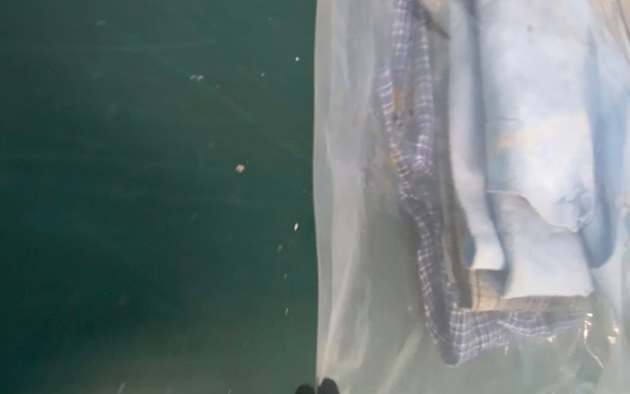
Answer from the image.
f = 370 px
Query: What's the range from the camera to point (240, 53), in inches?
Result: about 4.8 in
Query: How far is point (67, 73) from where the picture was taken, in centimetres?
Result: about 9.0 cm
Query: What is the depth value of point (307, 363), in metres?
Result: about 0.152 m
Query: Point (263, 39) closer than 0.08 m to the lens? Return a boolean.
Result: false
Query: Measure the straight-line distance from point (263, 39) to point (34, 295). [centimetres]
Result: about 9.6 cm
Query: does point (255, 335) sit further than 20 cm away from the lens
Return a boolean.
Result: false
